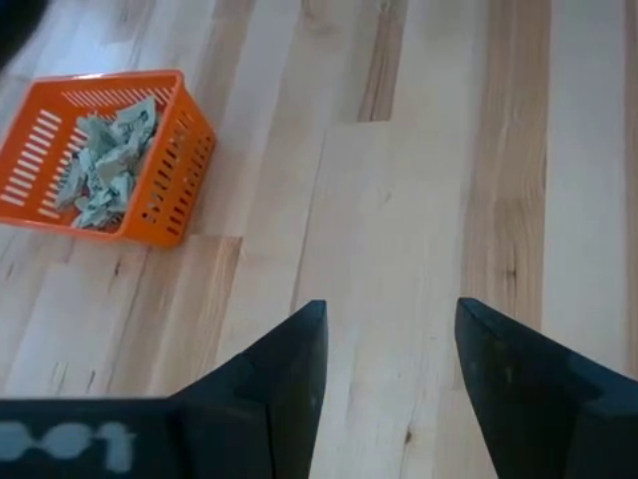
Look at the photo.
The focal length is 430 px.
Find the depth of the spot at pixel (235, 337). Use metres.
0.261 m
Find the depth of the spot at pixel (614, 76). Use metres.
0.217 m
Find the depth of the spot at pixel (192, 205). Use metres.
0.308 m
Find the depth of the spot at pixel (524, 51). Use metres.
0.244 m
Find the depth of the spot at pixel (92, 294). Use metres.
0.323 m
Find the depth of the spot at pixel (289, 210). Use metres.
0.276 m
